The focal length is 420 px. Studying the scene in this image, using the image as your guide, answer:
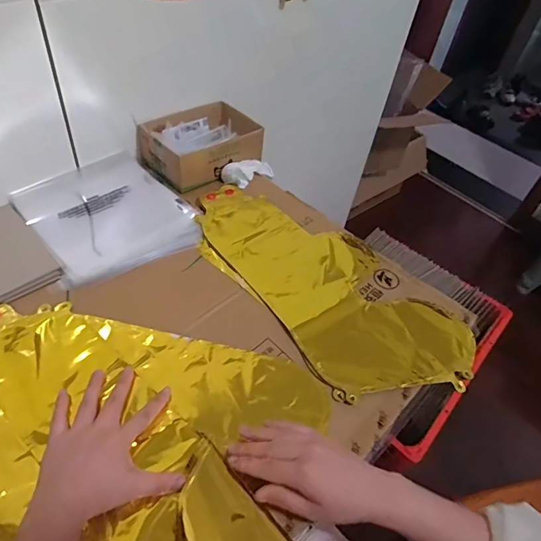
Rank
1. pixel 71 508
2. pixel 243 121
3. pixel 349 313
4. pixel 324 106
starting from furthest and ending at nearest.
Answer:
pixel 324 106 > pixel 243 121 > pixel 349 313 > pixel 71 508

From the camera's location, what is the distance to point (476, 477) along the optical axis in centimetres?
162.7

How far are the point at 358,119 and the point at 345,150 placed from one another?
127 mm

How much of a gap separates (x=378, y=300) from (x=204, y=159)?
36.7 centimetres

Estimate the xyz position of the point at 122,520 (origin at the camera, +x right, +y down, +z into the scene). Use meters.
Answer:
(-0.136, 0.230, 0.387)

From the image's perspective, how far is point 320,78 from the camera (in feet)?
4.455

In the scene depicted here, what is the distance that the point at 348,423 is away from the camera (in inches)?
18.68

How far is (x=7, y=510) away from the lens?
0.374 metres

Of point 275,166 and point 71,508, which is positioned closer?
point 71,508

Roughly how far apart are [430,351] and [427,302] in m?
0.088

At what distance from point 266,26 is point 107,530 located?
1.354m

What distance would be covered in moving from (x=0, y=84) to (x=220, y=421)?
20.92 inches

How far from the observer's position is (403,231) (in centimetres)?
230.1

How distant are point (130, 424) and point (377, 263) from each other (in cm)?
42.2

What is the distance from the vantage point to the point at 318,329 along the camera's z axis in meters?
0.559

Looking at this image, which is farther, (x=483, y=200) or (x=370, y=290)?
(x=483, y=200)

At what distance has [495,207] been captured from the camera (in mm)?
2343

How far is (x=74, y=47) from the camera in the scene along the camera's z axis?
579 mm

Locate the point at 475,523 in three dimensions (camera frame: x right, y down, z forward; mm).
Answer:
(188, 231, 395)

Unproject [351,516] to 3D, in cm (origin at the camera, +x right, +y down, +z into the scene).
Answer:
(7.2, 21.8, 37.9)

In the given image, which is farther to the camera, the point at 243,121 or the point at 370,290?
the point at 243,121

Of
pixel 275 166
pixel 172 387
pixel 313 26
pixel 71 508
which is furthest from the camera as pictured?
pixel 275 166

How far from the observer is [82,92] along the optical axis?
62.3 cm
